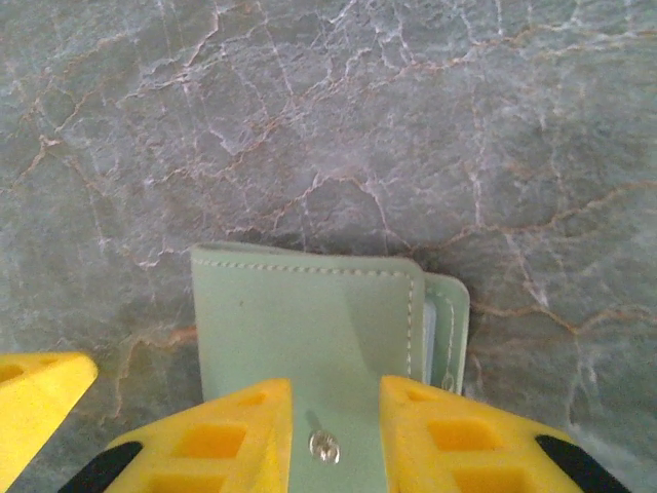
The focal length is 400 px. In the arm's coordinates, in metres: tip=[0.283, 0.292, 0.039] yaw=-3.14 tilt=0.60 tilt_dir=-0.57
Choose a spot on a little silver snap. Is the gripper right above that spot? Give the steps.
Little silver snap: at (325, 445)
Going straight down, the gripper lands at: (345, 384)
Error right in the picture ≈ -0.006 m
Error up in the picture ≈ -0.019 m
Picture right, in the arm's axes = (cos(yaw), sin(yaw)) = (cos(-3.14), sin(-3.14)) = (-1.000, -0.002)
Picture up, in the arm's axes = (-sin(yaw), cos(yaw)) = (0.002, -1.000)
Move = error right × picture right + error up × picture up = -0.006 × (-1.000, -0.002) + (-0.019) × (0.002, -1.000) = (0.006, 0.019) m
New position = tip + move = (0.283, 0.292) + (0.006, 0.019) = (0.289, 0.311) m
Length of the move = √(0.006² + 0.019²) = 0.01992 m
Lined up (within 0.02 m)? 0.01992 < 0.02, so yes
